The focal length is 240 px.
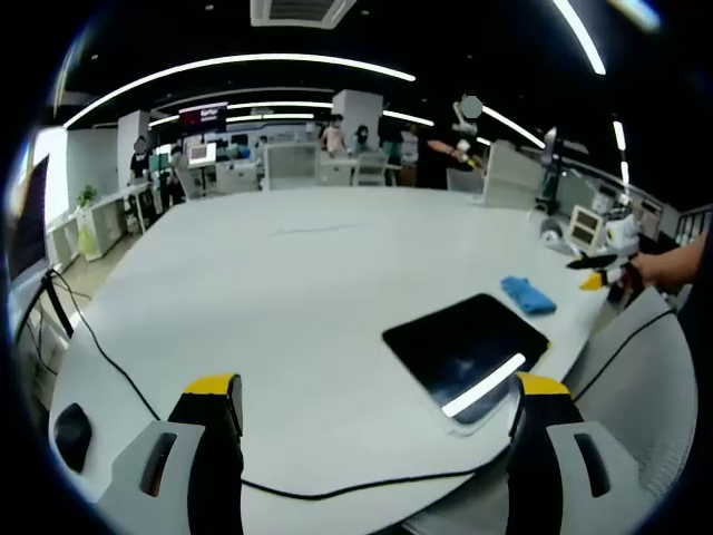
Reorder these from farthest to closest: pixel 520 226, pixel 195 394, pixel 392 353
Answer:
1. pixel 520 226
2. pixel 392 353
3. pixel 195 394

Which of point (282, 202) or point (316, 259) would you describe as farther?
point (282, 202)

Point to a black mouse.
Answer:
(74,436)

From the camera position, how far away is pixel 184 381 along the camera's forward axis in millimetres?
179

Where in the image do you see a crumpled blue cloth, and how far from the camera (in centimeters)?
(526, 294), 36.9 centimeters

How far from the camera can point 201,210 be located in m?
0.737

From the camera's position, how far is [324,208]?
77.8cm

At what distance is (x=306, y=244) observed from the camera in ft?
1.671

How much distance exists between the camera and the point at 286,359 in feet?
0.786

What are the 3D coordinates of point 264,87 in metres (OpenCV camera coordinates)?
(-2.222, -3.893, 3.473)

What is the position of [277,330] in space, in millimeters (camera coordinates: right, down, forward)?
(-116, 73, 276)

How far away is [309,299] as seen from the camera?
33.9cm

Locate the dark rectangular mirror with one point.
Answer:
[462, 348]

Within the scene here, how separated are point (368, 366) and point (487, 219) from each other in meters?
0.924

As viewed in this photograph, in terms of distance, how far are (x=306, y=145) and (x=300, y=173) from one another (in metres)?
0.241

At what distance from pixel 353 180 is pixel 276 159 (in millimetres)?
1565

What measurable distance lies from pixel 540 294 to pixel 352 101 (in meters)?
5.435

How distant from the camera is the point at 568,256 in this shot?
67.0 cm

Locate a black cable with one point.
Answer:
(129, 380)

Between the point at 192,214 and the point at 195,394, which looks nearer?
the point at 195,394

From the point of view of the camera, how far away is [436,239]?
24.32 inches
